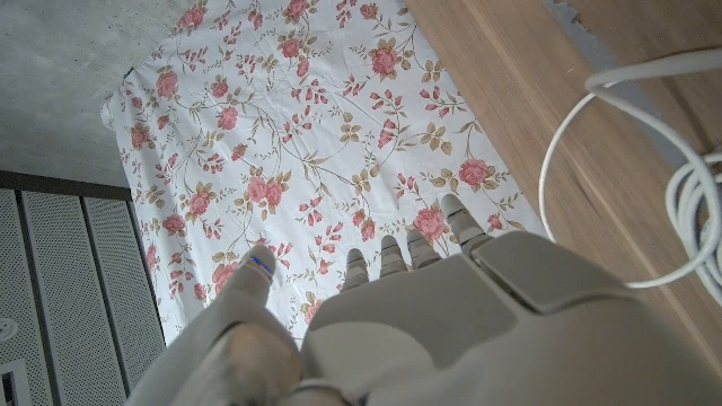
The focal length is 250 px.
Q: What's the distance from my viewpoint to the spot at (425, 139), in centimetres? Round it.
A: 49 cm
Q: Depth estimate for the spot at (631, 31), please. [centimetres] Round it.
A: 17 cm
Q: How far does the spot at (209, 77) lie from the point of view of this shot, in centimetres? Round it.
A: 69 cm
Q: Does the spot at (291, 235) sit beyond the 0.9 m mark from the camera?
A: no
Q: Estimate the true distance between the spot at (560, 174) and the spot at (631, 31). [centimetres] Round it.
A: 18 cm
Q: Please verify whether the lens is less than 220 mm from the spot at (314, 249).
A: no
